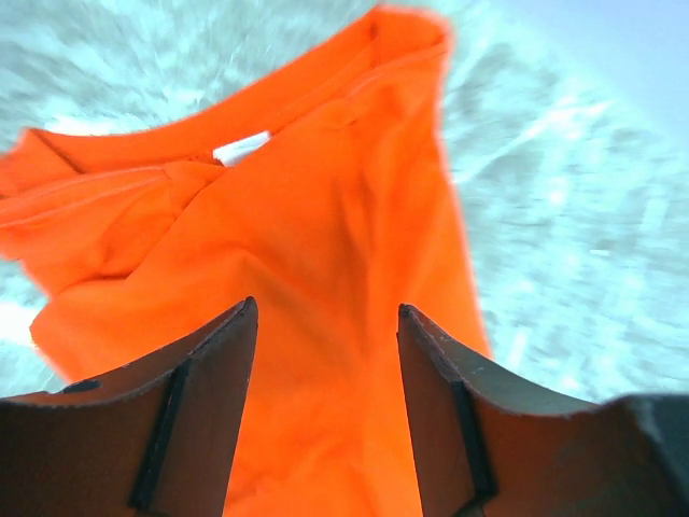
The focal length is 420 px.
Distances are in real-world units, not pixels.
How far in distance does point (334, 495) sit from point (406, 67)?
0.26 metres

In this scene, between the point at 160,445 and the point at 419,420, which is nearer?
the point at 160,445

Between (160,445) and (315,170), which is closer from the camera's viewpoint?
(160,445)

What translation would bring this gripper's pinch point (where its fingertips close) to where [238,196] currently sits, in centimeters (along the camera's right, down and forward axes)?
(-4.8, -5.1, 6.7)

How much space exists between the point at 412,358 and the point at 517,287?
0.20 metres

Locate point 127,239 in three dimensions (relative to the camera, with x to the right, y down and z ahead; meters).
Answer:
(-0.104, -0.010, 0.203)

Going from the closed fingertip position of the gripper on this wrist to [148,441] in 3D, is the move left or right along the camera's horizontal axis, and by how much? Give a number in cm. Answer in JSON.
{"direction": "left", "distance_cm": 2.7}

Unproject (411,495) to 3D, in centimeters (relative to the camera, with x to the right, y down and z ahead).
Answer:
(4.6, 15.6, 27.8)

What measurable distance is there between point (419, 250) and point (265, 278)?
0.09 metres

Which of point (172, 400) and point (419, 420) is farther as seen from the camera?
point (419, 420)

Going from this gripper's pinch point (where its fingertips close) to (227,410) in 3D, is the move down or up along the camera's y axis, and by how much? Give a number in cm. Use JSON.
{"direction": "down", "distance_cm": 2.3}

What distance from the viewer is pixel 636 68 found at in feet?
0.91

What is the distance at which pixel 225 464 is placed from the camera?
0.374ft

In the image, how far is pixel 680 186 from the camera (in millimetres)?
327

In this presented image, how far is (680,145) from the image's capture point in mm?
317

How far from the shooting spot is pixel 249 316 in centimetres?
13.7

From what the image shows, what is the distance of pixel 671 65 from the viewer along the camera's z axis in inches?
10.61

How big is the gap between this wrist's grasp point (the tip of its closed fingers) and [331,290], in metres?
0.10

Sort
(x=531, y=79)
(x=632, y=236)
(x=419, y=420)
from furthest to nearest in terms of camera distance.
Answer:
(x=632, y=236)
(x=531, y=79)
(x=419, y=420)

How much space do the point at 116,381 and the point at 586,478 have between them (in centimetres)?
7.5

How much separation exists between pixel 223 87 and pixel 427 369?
0.17 meters

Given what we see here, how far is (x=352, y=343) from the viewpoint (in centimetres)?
25.6

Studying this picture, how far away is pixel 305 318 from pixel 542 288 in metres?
0.17

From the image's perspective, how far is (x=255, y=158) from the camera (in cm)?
21.6

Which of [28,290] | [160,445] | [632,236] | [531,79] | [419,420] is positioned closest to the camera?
[160,445]

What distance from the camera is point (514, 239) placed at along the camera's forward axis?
0.28 m

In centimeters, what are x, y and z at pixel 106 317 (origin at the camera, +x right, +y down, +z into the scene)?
(-11.4, 2.7, 20.1)
